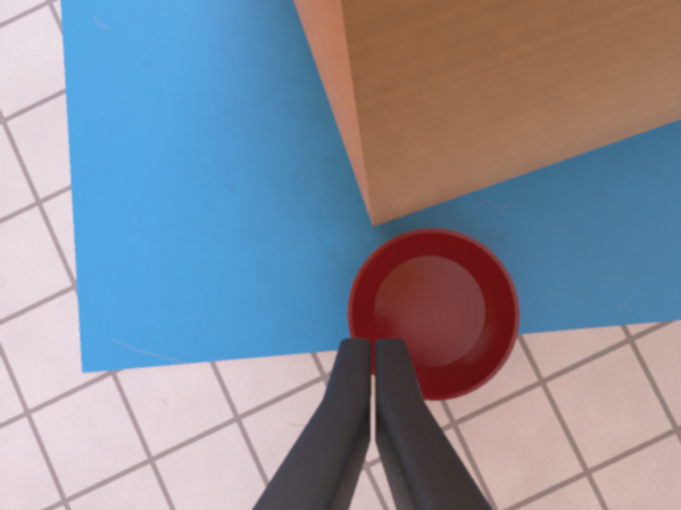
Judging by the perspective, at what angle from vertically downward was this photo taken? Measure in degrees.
5 deg
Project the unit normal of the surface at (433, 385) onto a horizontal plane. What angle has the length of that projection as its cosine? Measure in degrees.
33 deg
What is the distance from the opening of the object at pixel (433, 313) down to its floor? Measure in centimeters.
1.1cm
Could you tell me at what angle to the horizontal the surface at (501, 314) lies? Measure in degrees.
55 deg
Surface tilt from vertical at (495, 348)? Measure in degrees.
33 deg
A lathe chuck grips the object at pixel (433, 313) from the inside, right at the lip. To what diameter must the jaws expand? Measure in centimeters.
5.0cm
